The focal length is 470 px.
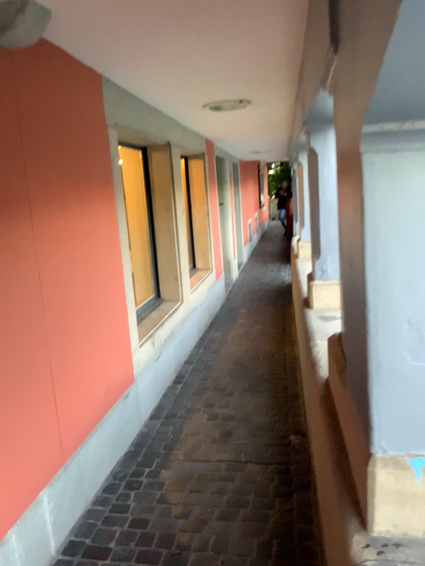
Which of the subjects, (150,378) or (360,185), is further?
(150,378)

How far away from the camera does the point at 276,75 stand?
265 centimetres

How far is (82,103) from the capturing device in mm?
2346

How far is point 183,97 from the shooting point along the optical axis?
124 inches

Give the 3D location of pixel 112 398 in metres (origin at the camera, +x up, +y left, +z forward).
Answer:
(-0.69, 0.56, 2.68)

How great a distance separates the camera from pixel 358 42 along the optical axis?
0.71 meters

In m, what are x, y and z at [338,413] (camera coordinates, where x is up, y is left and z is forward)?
(-0.45, -0.42, 1.54)

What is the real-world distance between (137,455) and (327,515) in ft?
5.28

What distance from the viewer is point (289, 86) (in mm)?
2900

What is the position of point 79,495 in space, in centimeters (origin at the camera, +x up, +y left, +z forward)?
(-103, 62, 220)

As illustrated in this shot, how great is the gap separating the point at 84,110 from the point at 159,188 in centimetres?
169

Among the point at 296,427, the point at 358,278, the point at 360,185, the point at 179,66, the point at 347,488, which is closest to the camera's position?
the point at 360,185

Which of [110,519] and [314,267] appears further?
[314,267]

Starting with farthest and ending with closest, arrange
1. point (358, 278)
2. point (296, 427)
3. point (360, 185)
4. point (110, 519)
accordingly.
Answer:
point (296, 427), point (110, 519), point (358, 278), point (360, 185)

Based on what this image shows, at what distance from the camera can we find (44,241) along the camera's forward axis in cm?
195

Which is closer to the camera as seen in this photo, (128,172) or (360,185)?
(360,185)

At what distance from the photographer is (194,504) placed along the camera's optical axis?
2234mm

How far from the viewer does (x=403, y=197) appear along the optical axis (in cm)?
90

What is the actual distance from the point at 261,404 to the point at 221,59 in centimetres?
220

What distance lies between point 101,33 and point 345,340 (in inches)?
60.5

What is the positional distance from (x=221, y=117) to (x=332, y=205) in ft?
5.37

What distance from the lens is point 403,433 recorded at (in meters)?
1.03

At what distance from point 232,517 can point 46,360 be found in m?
1.09
